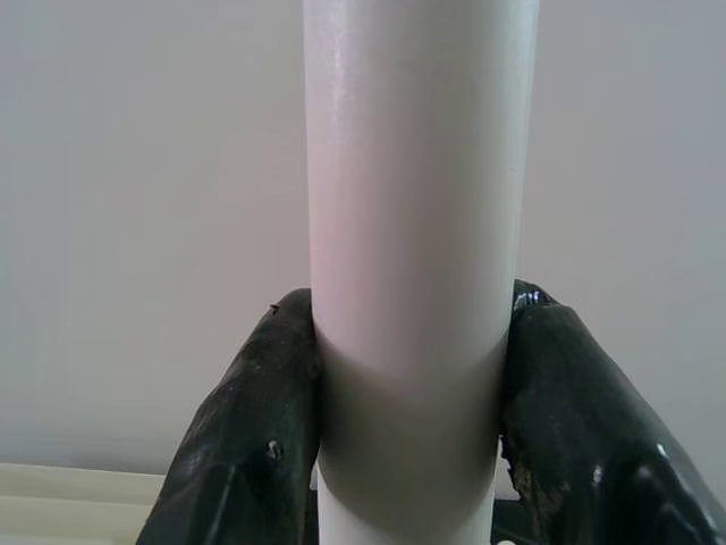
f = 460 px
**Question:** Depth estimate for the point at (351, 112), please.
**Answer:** Looks like 2.5 inches.

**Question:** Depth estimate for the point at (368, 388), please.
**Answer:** Looks like 2.8 inches.

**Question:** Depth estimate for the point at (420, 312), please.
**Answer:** Looks like 2.6 inches.

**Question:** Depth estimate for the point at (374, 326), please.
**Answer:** Looks like 2.7 inches.

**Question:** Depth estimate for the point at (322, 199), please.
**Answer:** Looks like 2.8 inches.

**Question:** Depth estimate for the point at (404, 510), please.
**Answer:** Looks like 3.0 inches.

